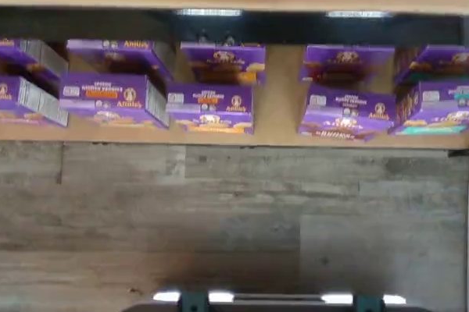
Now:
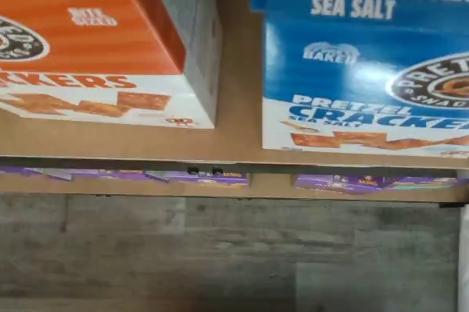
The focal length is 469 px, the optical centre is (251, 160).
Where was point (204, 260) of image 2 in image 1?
[205, 212]
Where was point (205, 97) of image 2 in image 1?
out of view
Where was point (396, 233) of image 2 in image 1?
[404, 183]
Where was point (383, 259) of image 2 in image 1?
[390, 210]
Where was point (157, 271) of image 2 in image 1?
[157, 223]
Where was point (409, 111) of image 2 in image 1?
out of view
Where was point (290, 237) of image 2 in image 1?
[294, 188]
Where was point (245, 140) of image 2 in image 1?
out of view
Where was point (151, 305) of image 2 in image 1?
[150, 257]
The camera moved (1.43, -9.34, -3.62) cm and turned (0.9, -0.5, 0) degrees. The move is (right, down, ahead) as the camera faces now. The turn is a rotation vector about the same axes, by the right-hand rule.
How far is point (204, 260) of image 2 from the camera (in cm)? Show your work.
Same point in image 1: (205, 212)
Lens distortion: small
Without the rotation = (205, 212) rotated by (-0.9, 0.5, 0) degrees = (209, 219)
Shift in y = 219 − 260 = -41 px
Pixels from centre = 219 − 160 = 59 px
Depth = (focal length × move down − pixels from centre × move ahead) / shift = (469 × (-9.34) − 59 × (-3.62)) / (-41) = (-4380.46 − (-213.58)) / (-41) = -4166.88 / (-41) = 101.6 cm
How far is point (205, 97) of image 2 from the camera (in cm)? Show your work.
Same point in image 1: out of view, so can't triangulate
Estimated depth ≈ 27.7 cm
